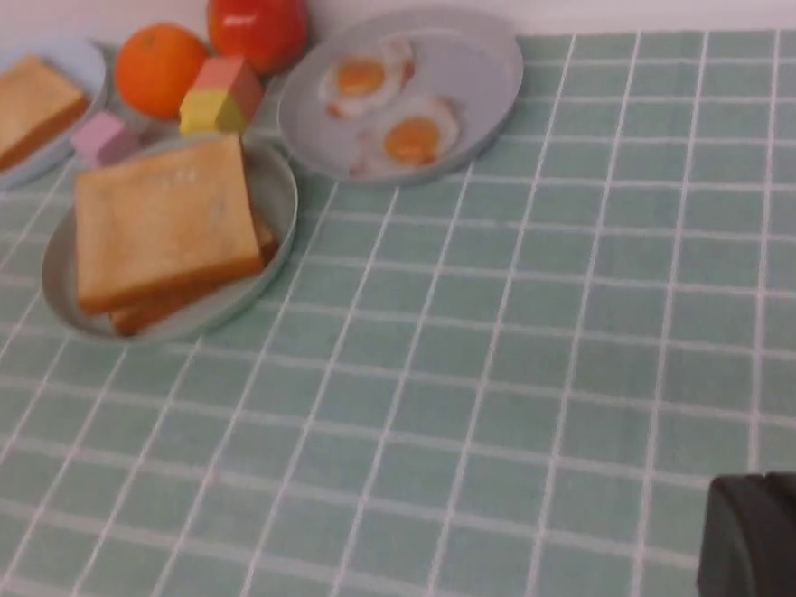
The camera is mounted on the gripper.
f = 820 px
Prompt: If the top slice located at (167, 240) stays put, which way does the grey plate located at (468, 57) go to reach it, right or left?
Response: left

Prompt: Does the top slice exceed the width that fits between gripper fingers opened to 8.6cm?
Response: yes

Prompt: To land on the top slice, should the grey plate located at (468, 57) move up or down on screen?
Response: down

